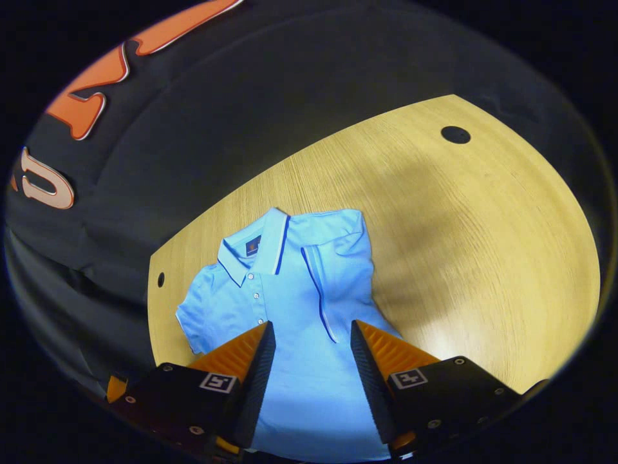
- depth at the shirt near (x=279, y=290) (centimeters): 29
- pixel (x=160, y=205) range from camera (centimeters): 40
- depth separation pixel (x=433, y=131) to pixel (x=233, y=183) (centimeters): 17
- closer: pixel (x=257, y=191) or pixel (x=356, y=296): pixel (x=356, y=296)
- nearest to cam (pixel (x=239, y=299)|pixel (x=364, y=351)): pixel (x=364, y=351)
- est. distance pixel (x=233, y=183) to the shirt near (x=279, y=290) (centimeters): 29
